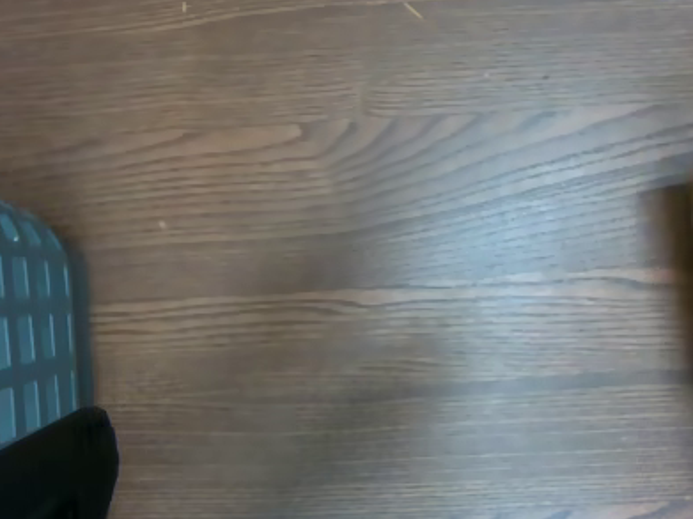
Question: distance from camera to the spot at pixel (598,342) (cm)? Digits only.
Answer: 39.3

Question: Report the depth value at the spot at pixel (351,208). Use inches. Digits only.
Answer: 16.5

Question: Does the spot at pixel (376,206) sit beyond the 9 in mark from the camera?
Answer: yes

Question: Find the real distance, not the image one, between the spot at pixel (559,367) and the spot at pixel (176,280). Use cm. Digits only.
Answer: 28.1

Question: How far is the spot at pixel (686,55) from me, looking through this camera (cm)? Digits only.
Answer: 39.5

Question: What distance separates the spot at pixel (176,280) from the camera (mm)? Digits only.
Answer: 434

